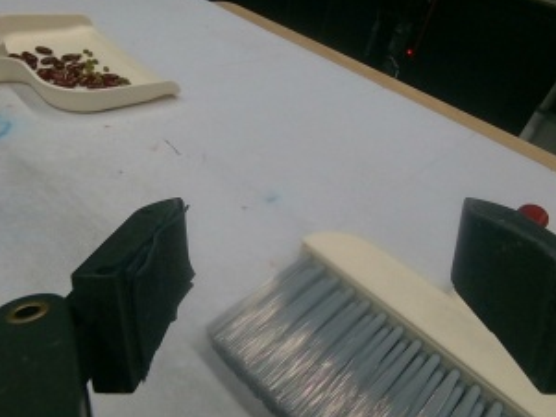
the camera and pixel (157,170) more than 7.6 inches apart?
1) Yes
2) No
1) Yes
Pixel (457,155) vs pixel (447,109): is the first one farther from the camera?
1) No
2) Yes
1) No
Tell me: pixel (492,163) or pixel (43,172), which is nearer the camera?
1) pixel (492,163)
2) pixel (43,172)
2) pixel (43,172)
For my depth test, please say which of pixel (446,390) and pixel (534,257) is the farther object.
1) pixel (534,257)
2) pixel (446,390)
2) pixel (446,390)
